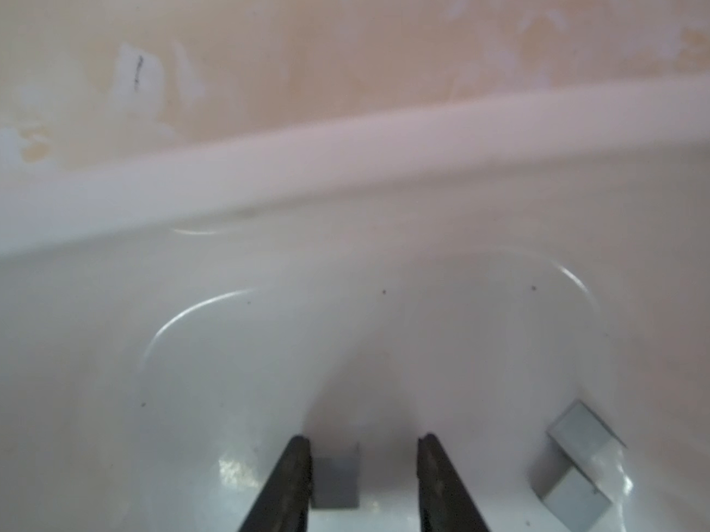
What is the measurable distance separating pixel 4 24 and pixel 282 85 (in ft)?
0.227

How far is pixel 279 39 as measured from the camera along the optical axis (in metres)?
0.091

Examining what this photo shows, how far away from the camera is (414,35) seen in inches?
3.59

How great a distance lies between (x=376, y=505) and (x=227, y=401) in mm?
48

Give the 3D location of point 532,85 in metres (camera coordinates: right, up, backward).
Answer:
(0.047, 0.045, -0.093)

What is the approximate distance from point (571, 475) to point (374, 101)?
106mm

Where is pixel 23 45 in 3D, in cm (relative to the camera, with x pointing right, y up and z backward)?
(-8.2, 5.2, -9.0)

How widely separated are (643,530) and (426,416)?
2.78 inches

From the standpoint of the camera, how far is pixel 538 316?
0.097 meters

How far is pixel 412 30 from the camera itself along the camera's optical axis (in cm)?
9.1

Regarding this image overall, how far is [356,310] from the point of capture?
0.313 feet

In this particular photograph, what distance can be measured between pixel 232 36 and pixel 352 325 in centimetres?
7.6

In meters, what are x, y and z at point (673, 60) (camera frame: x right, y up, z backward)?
(0.085, 0.051, -0.093)

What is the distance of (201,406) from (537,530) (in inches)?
3.83

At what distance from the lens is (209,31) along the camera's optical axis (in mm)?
90

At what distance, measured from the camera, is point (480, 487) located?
0.102 meters

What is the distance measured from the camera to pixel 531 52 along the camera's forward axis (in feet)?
0.302

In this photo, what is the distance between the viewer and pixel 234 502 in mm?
100
